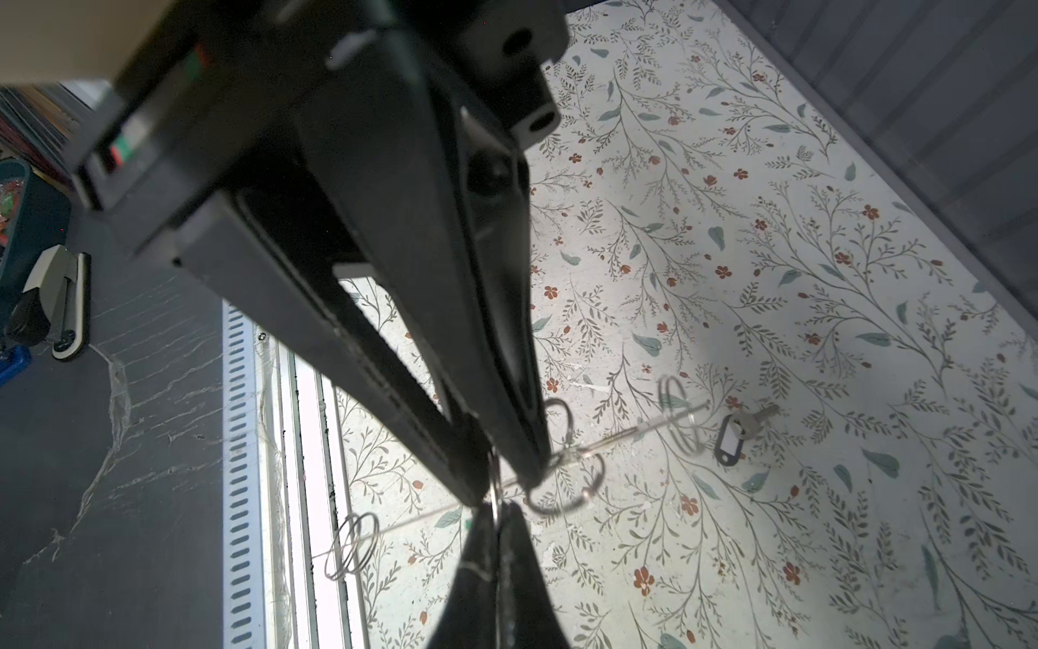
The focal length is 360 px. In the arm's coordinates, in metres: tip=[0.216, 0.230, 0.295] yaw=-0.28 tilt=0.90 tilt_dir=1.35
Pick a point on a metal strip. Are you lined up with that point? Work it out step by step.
Metal strip: pixel (243, 523)
Where the gripper would land if lowered vertically: (496, 523)
Error right in the picture ≈ -0.281 m
Error up in the picture ≈ -0.017 m
Picture right, in the arm's axes = (cos(yaw), sin(yaw)) = (cos(-0.28), sin(-0.28)) = (0.961, -0.276)
Picture up, in the arm's axes = (-sin(yaw), cos(yaw)) = (0.276, 0.961)
Move = error right × picture right + error up × picture up = -0.281 × (0.961, -0.276) + (-0.017) × (0.276, 0.961) = (-0.275, 0.061) m
Goal = tip + move = (0.216, 0.230) + (-0.275, 0.061) = (-0.059, 0.291) m
Distance to move = √((-0.275)² + 0.061²) = 0.282 m
Lined up (within 0.02 m)? 0.282 ≥ 0.02, so no
